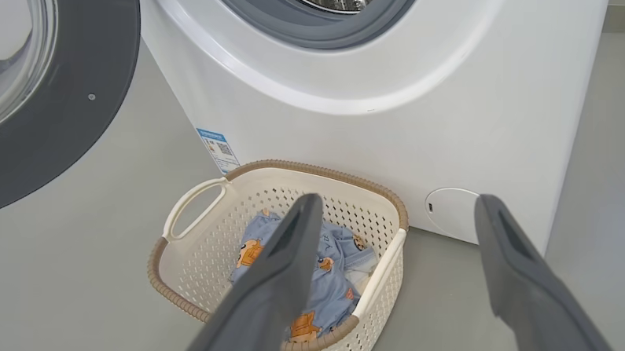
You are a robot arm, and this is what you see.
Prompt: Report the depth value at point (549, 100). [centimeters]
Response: About 29.8 cm from the camera.

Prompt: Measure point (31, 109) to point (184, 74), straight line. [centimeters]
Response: 18.5 cm or so.

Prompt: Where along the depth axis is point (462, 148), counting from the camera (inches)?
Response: It's 15.4 in away.

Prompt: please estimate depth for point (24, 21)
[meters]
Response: Depth: 0.430 m.

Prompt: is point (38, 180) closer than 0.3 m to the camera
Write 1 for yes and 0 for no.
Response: 0

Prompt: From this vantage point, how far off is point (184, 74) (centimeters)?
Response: I'd estimate 58.0 cm.

